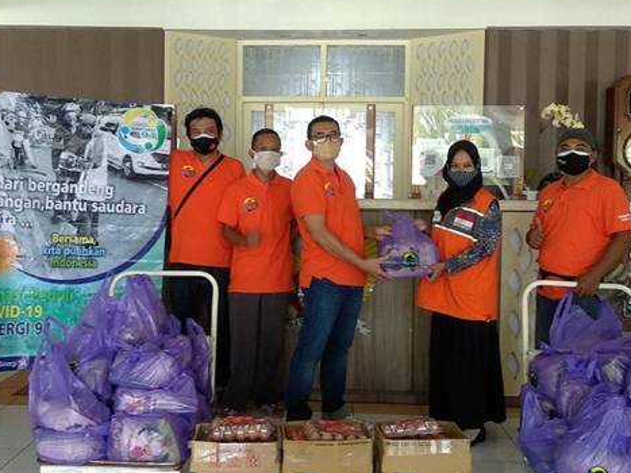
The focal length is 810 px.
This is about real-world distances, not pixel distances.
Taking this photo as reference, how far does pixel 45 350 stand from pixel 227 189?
3.76 ft

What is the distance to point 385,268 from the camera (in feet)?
11.3

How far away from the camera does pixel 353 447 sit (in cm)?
275

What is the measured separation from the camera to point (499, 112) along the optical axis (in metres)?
7.67

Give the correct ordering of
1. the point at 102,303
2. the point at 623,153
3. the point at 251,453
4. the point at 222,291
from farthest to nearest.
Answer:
the point at 623,153, the point at 222,291, the point at 102,303, the point at 251,453

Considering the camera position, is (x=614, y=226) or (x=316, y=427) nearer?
(x=316, y=427)

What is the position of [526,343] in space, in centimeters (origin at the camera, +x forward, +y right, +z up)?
(342, 88, -45)

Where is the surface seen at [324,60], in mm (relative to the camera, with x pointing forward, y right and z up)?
(7913, 90, 1727)

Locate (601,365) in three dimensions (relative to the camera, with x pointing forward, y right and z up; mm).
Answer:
(3027, 1056, -477)

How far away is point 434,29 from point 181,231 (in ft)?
15.4

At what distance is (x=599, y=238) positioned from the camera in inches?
138

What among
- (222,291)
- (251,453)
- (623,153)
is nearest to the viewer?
(251,453)

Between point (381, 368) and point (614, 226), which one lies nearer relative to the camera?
point (614, 226)

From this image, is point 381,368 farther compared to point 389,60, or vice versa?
point 389,60

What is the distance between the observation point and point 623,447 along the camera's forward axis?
2.72 m

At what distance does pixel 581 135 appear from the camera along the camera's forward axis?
357cm

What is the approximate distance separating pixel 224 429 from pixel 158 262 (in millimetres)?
1237

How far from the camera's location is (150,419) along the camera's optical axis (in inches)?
117

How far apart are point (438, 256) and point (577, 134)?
0.81m

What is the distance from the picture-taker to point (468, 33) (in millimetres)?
7672

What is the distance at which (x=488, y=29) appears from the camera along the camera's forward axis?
7800 mm

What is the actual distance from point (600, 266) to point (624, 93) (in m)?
4.34

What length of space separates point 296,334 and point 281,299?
525mm
